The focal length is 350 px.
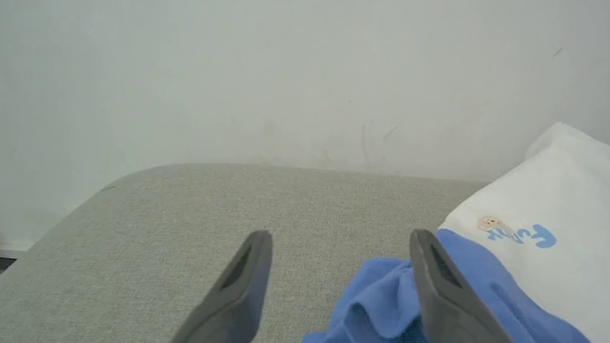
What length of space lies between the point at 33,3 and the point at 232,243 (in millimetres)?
495

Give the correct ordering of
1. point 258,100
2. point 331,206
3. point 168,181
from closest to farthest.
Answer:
point 331,206 < point 168,181 < point 258,100

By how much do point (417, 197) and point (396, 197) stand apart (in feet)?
0.068

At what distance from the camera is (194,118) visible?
0.582m

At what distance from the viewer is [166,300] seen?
0.795ft

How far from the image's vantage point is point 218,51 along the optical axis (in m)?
0.523

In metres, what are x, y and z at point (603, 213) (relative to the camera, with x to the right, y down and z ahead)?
(0.231, 0.030, 0.237)

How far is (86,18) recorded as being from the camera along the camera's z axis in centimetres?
53.9

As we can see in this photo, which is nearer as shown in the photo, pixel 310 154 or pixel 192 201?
pixel 192 201

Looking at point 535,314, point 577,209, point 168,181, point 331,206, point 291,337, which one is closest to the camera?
point 535,314

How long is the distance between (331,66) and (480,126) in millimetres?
230

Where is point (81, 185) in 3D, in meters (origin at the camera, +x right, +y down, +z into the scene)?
(-0.410, 0.029, 0.698)

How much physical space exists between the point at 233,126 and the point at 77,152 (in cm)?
29.5

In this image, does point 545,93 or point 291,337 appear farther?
point 545,93

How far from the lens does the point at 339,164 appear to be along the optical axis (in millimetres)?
567

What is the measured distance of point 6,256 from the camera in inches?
33.35

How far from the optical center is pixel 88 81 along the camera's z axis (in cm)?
58.7

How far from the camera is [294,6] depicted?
1.554 ft

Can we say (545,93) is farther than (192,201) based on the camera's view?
Yes

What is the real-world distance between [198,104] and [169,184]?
204mm

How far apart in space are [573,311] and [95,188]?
0.750 metres

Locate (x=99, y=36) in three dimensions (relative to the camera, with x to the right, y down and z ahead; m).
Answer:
(-0.285, -0.186, 0.548)

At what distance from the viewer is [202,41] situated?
52.1cm
